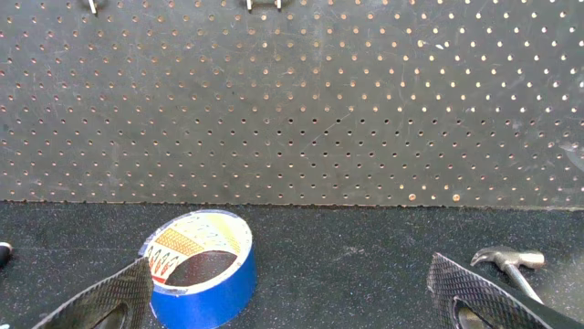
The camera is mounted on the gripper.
1. Compared to the tape roll at (202, 268), does the hammer at (509, 263) lie to the left or the right in this wrist-camera image?
1) right 2) left
1
2. Which direction, right or left, would a robot push the pegboard at (292, 109) to get it to the tape roll at (202, 268)?
1) right 2) left
2
3. relative to the hammer at (509, 263), is the pegboard at (292, 109) down or up in the photo
1) up 2) down
1
4. If the robot picked up the tape roll at (202, 268) and carried it over to the pegboard at (292, 109), would it move up or down in the image?
1) down 2) up
2
